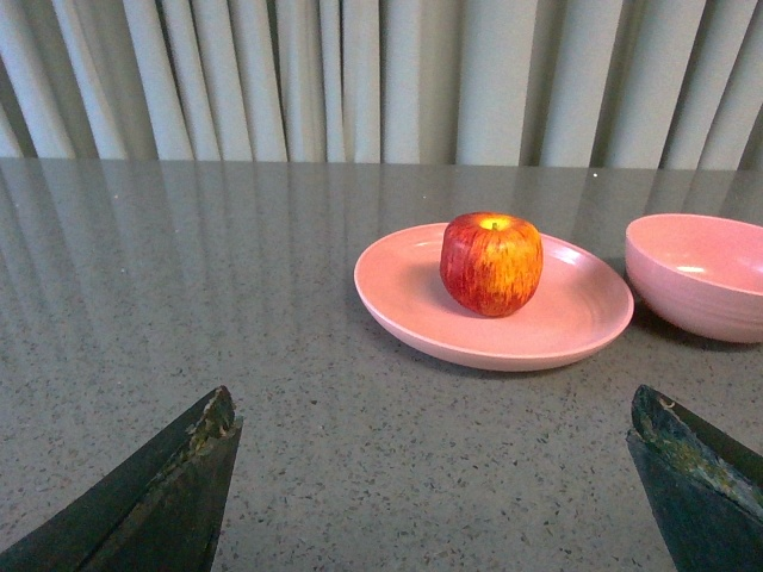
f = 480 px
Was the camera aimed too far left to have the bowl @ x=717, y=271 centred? Yes.
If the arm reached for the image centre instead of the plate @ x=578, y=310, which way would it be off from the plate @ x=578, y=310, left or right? Left.
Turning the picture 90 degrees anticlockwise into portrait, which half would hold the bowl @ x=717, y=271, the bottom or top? Top.
